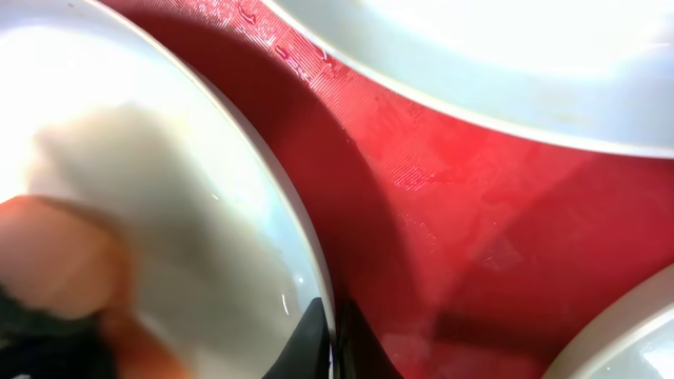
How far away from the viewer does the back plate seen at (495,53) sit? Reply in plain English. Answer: The distance between the lens and the back plate seen at (495,53) is 6.2 centimetres.
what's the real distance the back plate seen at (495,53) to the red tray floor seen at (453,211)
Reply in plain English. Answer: The vector from the back plate seen at (495,53) to the red tray floor seen at (453,211) has a length of 3.3 centimetres.
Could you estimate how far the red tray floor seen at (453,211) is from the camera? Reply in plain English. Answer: The z-distance from the camera to the red tray floor seen at (453,211) is 7.7 centimetres.
